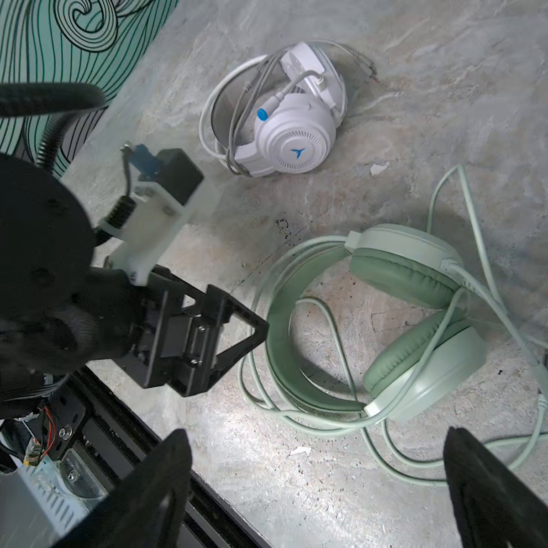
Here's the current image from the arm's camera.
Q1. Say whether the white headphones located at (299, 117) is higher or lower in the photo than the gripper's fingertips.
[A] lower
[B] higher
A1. B

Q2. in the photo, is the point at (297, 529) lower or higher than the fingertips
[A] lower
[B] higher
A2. A

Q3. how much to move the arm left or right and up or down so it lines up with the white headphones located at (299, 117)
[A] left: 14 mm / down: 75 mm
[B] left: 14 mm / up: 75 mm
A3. B

